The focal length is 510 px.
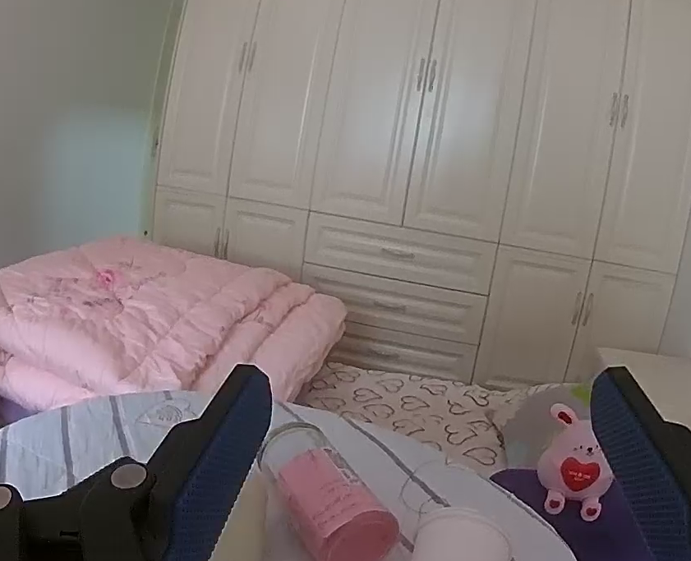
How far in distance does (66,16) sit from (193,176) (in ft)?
4.745

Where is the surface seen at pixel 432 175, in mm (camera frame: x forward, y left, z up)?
(1942, -338, 412)

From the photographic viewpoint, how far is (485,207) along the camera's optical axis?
191.4 cm

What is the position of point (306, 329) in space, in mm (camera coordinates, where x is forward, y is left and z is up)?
(1448, 112, -141)

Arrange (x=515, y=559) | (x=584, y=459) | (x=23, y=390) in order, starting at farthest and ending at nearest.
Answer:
1. (x=23, y=390)
2. (x=584, y=459)
3. (x=515, y=559)

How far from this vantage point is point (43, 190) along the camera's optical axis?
2588 millimetres

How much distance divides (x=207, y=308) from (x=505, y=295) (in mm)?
1196

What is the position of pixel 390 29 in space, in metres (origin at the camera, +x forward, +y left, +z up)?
(1.864, -0.157, 1.005)

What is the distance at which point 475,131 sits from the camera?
6.123 ft

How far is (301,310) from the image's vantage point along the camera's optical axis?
5.106ft

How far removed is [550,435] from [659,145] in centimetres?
131.9

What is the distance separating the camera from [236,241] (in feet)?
7.183

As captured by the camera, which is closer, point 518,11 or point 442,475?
point 442,475

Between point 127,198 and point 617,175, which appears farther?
point 127,198

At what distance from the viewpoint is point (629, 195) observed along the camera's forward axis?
1753mm

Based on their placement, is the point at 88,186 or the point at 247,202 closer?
the point at 247,202

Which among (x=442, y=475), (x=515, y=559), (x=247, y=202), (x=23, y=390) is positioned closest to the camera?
(x=515, y=559)

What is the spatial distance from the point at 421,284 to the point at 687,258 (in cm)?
109.7

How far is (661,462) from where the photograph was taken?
0.237 feet

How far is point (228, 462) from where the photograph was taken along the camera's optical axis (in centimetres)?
9.5

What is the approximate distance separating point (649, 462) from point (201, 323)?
1.206 metres

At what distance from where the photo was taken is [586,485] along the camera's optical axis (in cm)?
59.7

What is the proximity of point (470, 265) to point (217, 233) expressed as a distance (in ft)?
3.611
